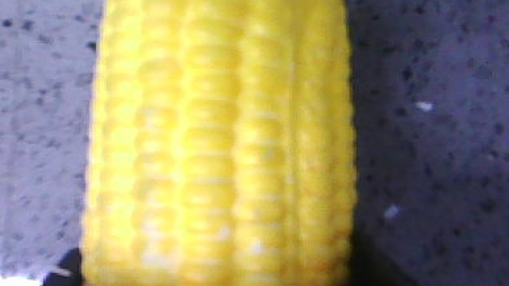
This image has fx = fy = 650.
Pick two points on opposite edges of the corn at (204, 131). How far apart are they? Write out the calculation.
Actual size ≈ 4.4 cm
Edges: (90, 132), (352, 131)
Apparent size = √((352 - 90)² + (132 - 131)²) = 262 px
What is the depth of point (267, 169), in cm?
9.5
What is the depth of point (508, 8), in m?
0.14
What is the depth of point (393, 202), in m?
0.15
